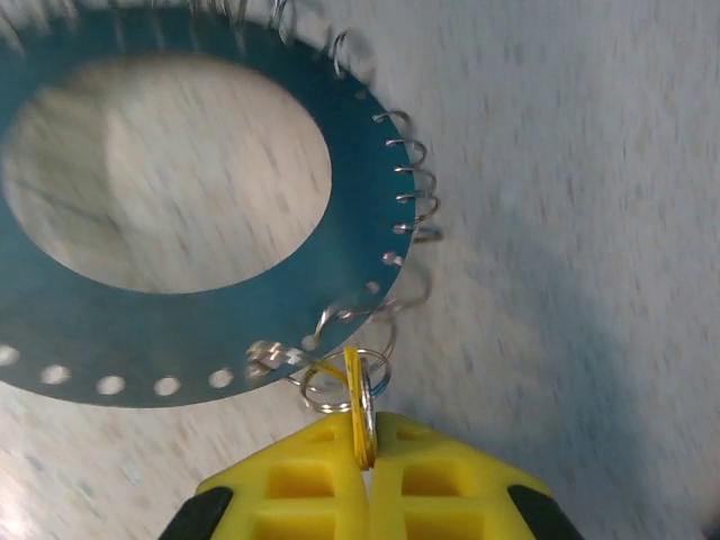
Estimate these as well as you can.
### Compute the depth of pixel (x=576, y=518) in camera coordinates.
7.4 inches

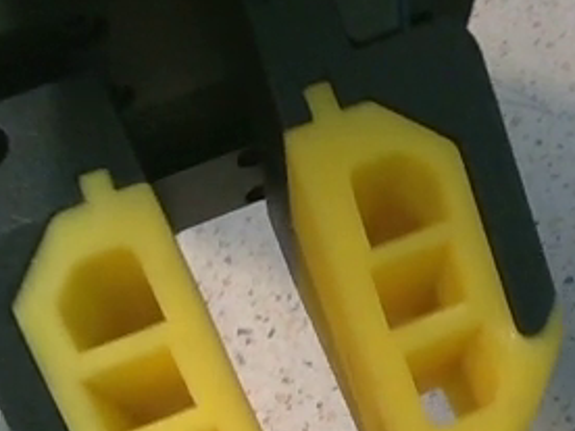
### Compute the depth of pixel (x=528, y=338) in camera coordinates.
3.9 inches

